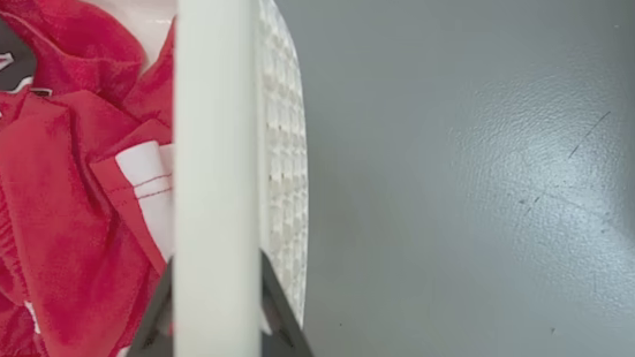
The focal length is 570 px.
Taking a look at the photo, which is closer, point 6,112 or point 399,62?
point 6,112

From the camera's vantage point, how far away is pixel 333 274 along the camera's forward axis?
373 mm

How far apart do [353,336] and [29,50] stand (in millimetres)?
266

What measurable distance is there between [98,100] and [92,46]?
0.032m

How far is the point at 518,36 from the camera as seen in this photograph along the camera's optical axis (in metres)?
0.353

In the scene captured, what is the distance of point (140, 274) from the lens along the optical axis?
0.603 feet

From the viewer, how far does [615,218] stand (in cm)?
34.3

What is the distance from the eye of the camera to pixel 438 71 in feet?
1.180

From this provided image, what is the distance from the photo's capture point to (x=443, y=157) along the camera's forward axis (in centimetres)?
36.1

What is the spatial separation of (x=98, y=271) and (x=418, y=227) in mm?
230

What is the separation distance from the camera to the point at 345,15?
363mm

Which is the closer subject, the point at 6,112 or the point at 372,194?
the point at 6,112

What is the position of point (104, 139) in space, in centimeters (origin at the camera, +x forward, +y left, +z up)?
(17.9, 7.0, 1.3)

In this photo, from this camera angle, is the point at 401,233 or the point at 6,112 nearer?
the point at 6,112

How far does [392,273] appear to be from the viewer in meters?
0.367

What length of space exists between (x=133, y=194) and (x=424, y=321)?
0.796ft

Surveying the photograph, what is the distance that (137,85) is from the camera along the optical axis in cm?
20.2

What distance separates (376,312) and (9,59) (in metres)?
0.266

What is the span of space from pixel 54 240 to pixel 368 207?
234mm

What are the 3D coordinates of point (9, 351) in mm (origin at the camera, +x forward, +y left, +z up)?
(192, 115, -66)

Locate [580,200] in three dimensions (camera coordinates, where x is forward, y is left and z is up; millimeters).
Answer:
(347, -143, -14)
